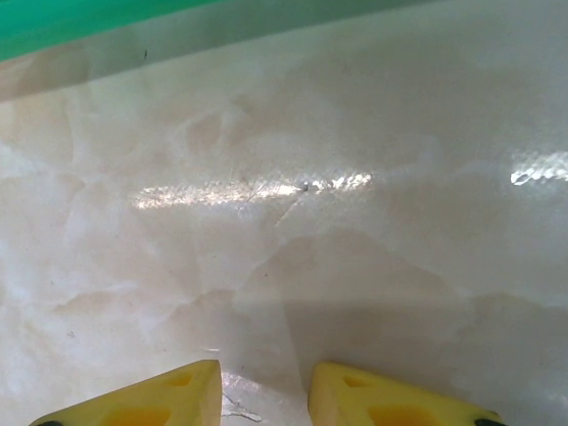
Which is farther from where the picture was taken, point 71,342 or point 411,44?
point 71,342

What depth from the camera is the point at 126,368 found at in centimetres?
10.8

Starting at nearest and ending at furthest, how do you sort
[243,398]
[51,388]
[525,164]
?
[525,164]
[243,398]
[51,388]

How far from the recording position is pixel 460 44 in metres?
0.074

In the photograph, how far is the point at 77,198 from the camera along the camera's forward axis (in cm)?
10.5

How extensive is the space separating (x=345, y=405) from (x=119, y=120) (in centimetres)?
8.2

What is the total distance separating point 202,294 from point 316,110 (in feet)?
0.166

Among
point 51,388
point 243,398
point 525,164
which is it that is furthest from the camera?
point 51,388

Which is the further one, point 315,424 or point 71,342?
point 71,342

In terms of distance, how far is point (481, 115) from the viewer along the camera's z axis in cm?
7.4

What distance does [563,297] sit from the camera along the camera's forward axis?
2.91 inches

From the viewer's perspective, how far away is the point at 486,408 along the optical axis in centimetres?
8.0

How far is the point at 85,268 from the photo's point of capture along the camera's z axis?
108 mm

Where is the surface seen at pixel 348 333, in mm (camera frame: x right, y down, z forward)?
(14, 26, 87)

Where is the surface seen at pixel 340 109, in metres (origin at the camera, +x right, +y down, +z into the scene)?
(0.011, -0.021, 0.082)

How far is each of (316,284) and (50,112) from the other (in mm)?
82

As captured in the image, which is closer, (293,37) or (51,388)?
(293,37)

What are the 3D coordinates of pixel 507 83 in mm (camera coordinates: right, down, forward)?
(39, -23, 72)

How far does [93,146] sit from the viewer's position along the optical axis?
0.102m

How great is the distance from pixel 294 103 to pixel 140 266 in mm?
56

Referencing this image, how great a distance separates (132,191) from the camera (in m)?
0.100
